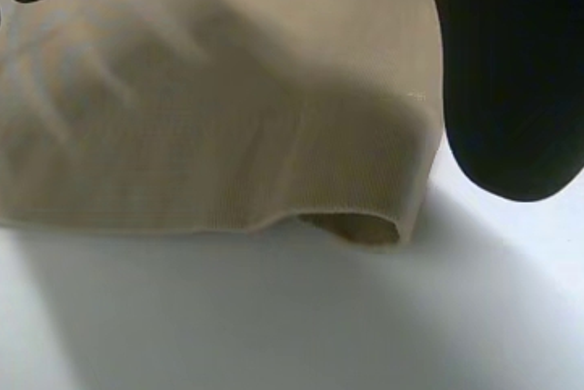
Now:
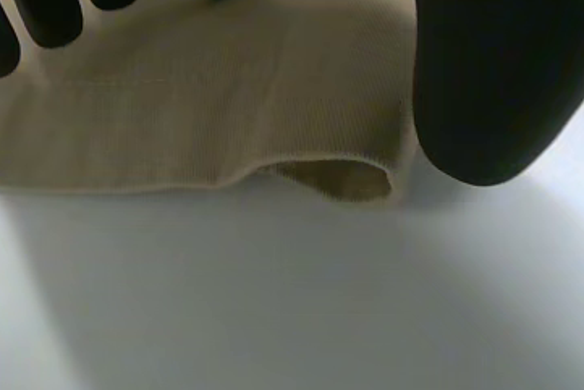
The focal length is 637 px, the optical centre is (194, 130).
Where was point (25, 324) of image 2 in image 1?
[73, 353]
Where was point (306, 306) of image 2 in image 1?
[325, 340]
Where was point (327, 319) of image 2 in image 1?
[344, 352]
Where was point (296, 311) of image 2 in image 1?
[316, 344]
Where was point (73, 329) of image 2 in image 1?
[117, 358]
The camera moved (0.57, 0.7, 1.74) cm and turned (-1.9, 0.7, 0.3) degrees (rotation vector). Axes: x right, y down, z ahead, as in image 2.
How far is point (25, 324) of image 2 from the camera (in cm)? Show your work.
In image 1: (73, 353)
Lens distortion: small
Without the rotation = (73, 353) rotated by (1.9, -0.7, -0.3) degrees = (67, 331)
Parallax in x = 67 - 25 = 42 px
Pixels from centre = 67 - 194 = -127 px
Depth = (focal length * move right - pixels from centre * move ahead) / parallax = (637 * 0.57 - (-127) * 1.74) / 42 = (363.09 - (-220.98)) / 42 = 584.07 / 42 = 13.9 cm
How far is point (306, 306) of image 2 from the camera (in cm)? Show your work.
In image 1: (325, 340)
Lens distortion: small
Without the rotation = (325, 340) rotated by (1.9, -0.7, -0.3) degrees = (317, 316)
Parallax in x = 317 - 306 = 11 px
Pixels from centre = 317 - 194 = 123 px
Depth = (focal length * move right - pixels from centre * move ahead) / parallax = (637 * 0.57 - 123 * 1.74) / 11 = (363.09 - 214.02) / 11 = 149.07 / 11 = 13.6 cm
